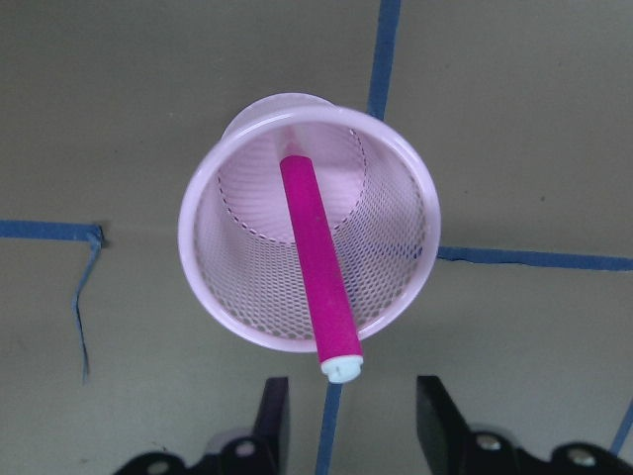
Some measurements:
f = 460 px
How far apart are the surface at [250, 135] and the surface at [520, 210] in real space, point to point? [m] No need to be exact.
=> 0.20
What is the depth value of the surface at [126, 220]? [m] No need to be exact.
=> 0.25
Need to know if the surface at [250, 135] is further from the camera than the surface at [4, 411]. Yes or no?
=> no
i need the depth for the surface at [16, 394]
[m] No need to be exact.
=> 0.28
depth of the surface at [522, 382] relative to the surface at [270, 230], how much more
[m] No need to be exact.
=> 0.08
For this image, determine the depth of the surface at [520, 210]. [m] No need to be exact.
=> 0.28
